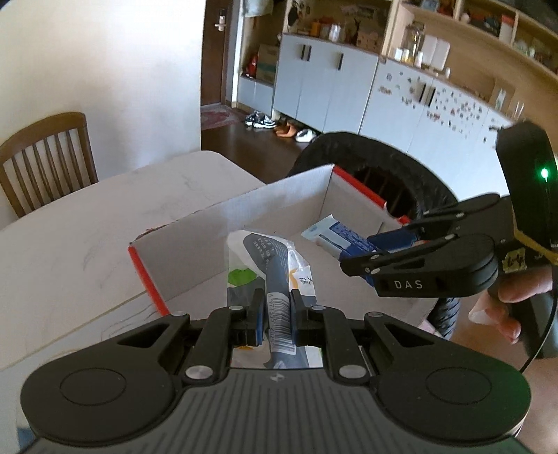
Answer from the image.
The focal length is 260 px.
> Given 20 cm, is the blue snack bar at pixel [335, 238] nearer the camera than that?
no
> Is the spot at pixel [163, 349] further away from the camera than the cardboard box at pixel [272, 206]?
no
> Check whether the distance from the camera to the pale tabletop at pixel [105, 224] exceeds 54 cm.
no
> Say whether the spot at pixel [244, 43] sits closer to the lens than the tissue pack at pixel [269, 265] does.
no
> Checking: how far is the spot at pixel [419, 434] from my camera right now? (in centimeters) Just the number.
3.4
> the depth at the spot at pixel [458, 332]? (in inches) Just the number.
44.1
